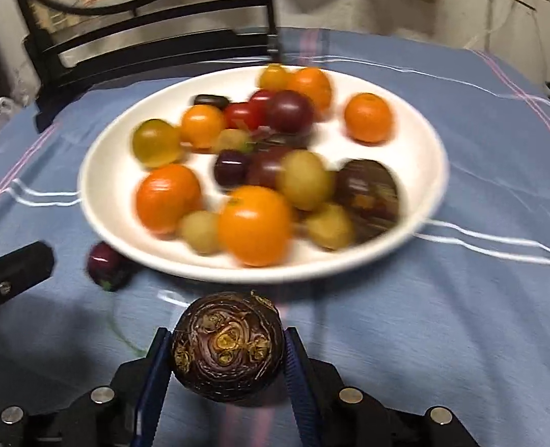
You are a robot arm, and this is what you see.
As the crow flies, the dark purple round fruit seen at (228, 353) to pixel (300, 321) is 54 millimetres.
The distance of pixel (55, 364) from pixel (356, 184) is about 183 millimetres.
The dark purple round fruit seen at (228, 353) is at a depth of 100 millimetres.
